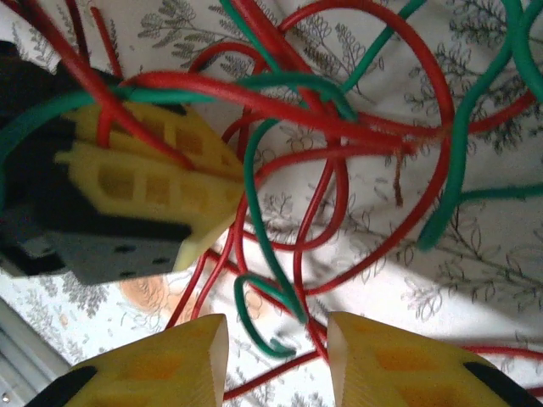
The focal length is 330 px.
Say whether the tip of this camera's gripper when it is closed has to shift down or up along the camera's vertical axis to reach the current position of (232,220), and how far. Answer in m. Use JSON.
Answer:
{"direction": "up", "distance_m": 0.030}

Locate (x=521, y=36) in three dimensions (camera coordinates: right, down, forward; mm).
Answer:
(60, -41, 79)

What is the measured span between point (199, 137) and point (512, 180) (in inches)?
3.84

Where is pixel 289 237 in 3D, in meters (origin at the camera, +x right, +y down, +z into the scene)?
(0.006, 0.014, 0.132)

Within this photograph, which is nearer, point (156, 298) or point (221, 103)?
point (221, 103)

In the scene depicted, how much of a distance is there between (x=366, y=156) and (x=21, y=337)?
1.078 feet

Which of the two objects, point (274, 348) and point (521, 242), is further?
point (274, 348)

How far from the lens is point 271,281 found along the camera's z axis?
0.452ft

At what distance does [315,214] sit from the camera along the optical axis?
12.4 cm

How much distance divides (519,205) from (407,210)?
1.19 inches

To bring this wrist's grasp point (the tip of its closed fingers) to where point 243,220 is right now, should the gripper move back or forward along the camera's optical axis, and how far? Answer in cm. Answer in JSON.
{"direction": "forward", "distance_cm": 2.9}

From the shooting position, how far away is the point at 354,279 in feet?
0.400

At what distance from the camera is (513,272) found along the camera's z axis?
0.318ft

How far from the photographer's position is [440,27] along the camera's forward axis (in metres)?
0.094

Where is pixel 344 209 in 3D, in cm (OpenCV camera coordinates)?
(2.4, 0.2, 11.4)

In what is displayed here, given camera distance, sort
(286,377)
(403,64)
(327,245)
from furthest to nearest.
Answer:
(286,377)
(327,245)
(403,64)

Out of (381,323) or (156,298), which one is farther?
(156,298)

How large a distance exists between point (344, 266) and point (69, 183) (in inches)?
3.62

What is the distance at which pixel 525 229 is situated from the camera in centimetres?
9.3

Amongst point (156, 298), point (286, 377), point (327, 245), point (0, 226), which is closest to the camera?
point (0, 226)

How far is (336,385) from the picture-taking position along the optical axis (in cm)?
8.4

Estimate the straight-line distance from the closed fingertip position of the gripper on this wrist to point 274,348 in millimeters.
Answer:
58

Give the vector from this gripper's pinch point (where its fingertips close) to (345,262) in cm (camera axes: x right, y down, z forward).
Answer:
(2.5, -1.4, 2.9)

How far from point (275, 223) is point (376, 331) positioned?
6.5 cm

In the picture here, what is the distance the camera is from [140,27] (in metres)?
0.147

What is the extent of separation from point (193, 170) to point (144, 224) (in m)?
0.026

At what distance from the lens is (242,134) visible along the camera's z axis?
5.08 inches
